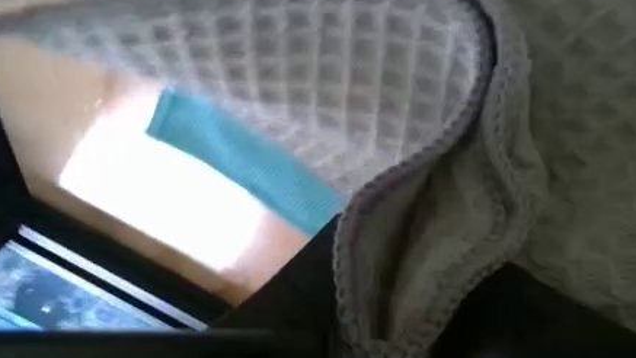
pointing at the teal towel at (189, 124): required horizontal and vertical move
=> 2.6 in to the left / 0.4 in up
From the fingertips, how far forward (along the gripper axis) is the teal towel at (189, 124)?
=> 3.0 in
